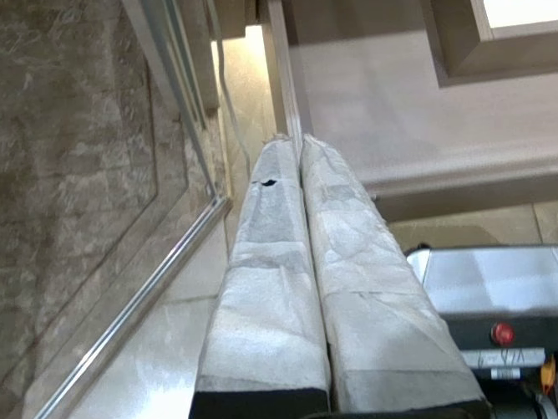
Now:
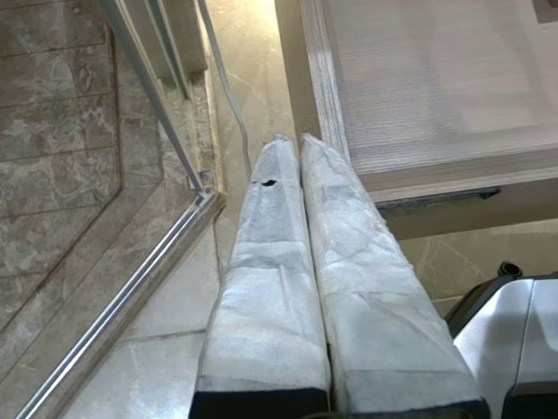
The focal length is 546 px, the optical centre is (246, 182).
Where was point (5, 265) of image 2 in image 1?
[74, 249]
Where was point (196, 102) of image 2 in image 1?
[211, 131]
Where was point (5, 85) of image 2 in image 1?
[69, 117]
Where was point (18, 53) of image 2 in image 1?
[79, 94]
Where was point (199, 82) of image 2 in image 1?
[213, 116]
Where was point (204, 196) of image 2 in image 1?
[217, 199]
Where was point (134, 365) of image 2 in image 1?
[168, 320]
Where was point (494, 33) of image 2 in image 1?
[413, 94]
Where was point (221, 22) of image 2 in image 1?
[229, 70]
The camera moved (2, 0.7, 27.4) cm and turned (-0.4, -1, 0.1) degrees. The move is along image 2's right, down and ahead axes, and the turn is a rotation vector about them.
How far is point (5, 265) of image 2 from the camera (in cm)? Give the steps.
In image 1: (74, 249)
Lens distortion: small
Without the rotation = (74, 249) rotated by (0.4, 1, -0.1) degrees = (85, 245)
Disparity in x = 85 - 5 = 80 px
Pixels from centre = 85 - 246 = -161 px
Depth = (focal length × move right - pixels from centre × move ahead) / disparity = (546 × 2 - (-161) × 27.4) / 80 = (1092 - (-4411.4)) / 80 = 5503.4 / 80 = 68.8 cm
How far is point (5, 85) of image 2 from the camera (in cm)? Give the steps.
In image 1: (69, 117)
Lens distortion: small
Without the rotation = (69, 117) rotated by (0.4, 1, -0.1) degrees = (79, 114)
Disparity in x = 79 - 5 = 74 px
Pixels from centre = 79 - 246 = -167 px
Depth = (focal length × move right - pixels from centre × move ahead) / disparity = (546 × 2 - (-167) × 27.4) / 74 = (1092 - (-4575.8)) / 74 = 5667.8 / 74 = 76.6 cm
